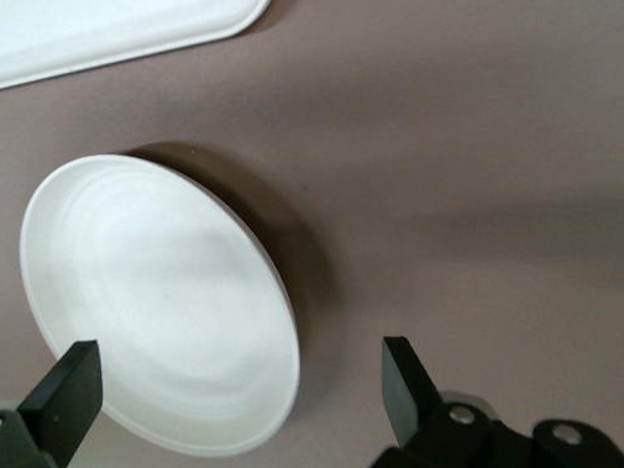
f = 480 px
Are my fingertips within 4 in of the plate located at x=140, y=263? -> No.
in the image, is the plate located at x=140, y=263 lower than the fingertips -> No.
